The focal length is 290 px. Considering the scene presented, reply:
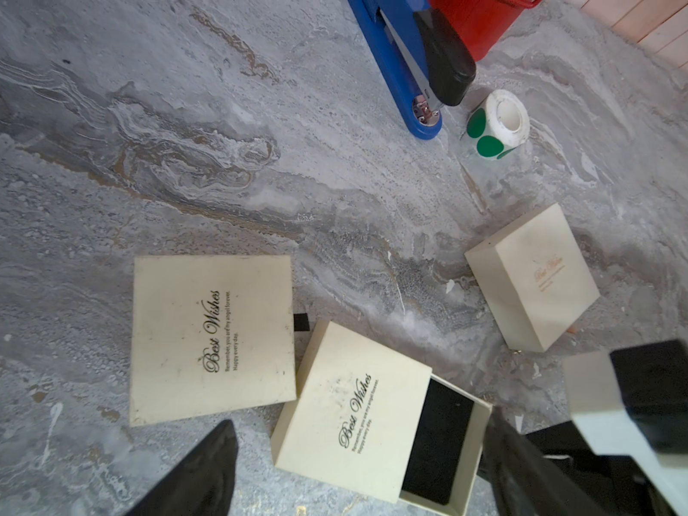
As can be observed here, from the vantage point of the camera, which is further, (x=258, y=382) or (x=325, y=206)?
(x=325, y=206)

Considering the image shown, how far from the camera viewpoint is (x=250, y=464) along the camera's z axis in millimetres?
183

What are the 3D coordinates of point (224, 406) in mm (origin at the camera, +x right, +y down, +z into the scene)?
(-61, 72, 151)

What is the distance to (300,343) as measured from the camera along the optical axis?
20.3 centimetres

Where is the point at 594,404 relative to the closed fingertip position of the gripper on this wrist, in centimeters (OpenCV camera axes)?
(9.4, 0.2, 1.3)

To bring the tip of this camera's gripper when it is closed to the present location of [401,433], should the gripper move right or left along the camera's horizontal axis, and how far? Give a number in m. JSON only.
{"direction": "right", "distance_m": 0.031}

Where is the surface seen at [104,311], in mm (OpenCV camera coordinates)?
(-139, 30, 176)

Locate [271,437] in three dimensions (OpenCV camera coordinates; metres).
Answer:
(-0.044, 0.103, 0.179)

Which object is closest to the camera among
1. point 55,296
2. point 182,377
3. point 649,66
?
point 182,377

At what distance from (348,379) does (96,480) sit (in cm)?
14.4

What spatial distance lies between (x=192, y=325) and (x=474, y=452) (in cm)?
20.3

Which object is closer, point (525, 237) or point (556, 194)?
point (525, 237)

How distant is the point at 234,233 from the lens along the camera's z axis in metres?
0.20

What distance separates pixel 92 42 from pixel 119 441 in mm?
233

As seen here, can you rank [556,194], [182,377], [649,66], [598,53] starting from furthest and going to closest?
1. [649,66]
2. [598,53]
3. [556,194]
4. [182,377]

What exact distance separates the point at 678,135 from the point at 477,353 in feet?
1.60

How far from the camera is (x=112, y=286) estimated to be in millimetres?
179

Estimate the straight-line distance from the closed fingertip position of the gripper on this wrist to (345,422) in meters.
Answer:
0.08

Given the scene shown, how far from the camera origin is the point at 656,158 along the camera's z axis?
0.38m

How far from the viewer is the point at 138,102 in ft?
0.66

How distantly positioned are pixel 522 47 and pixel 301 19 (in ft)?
0.85

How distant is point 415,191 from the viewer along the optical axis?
0.826 ft

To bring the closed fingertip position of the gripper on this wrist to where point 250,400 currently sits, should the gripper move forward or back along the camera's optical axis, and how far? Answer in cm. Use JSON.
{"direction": "forward", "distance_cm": 6.1}

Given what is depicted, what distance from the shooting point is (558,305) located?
0.765ft

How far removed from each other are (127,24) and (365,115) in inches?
6.83

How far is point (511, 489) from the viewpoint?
75 mm

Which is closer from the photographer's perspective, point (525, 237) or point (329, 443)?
point (329, 443)
